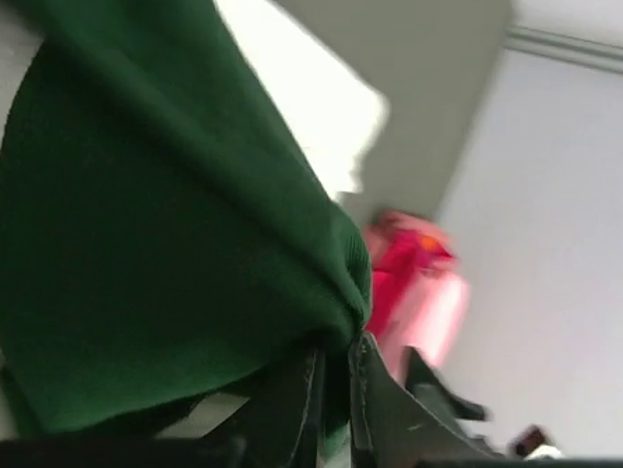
- How far does the green sleeve seen at <159, 214> lie from the point of view of this shot? In cm, please.
- 14.0 centimetres.
- How far does point <499, 27> lie from the point of view of this shot? In cm, please.
- 72.5 centimetres.
- How far does point <164, 179> lie from the point of view of this shot? In cm, please.
- 14.0 centimetres.
- How far does point <140, 134> lie from the point of view of this shot? In cm, please.
- 14.0 centimetres.
- How far does point <50, 238> lie from the point of view of this shot? In cm, please.
- 14.0 centimetres.
- How far does point <359, 315> lie from the point of view of this shot? In cm, please.
- 13.0 centimetres.
- What's the distance from my viewpoint to point <506, 331>? In cm, please.
- 85.3 centimetres.
- Estimate, in the real 3D scene, the distance from the green sleeve seen at <159, 214> to point <497, 365>. In cm, please.
- 81.7 centimetres.
